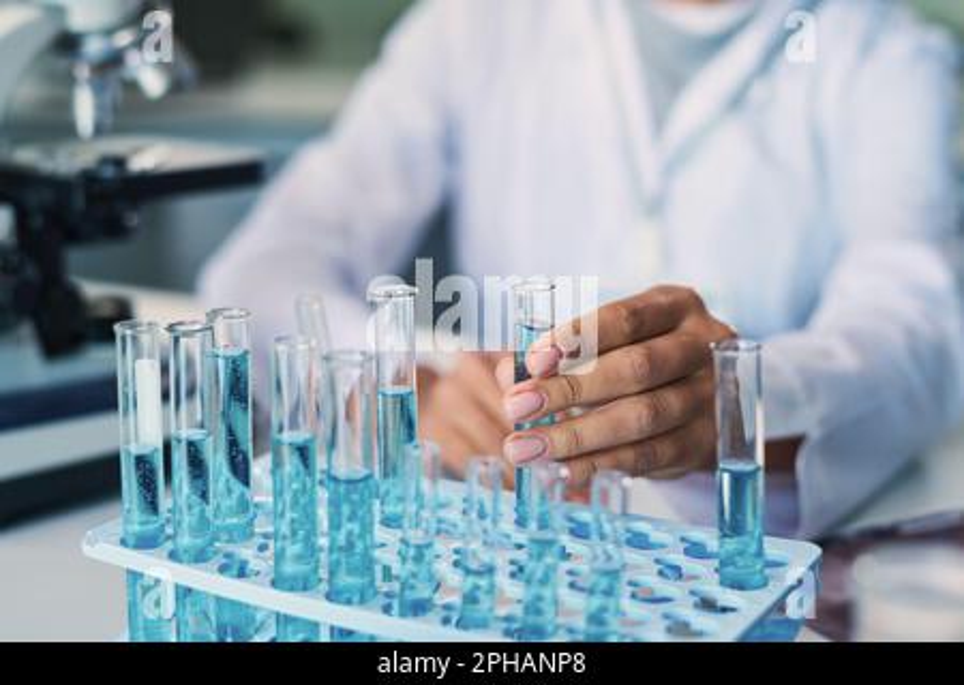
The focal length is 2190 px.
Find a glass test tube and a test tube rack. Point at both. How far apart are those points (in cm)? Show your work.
Glass test tube: at (234, 454), depth ≈ 79.9 cm
Test tube rack: at (648, 579), depth ≈ 76.0 cm
Difference across the image ≈ 15.3 cm
Depth difference = 79.9 − 76.0 = 3.9 cm
Total distance = √(difference across the image² + depth difference²) = √(15.3² + 3.9²) = 15.8 cm
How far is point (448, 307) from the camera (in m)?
0.919
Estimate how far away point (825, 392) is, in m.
1.038
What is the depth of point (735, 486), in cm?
76.5
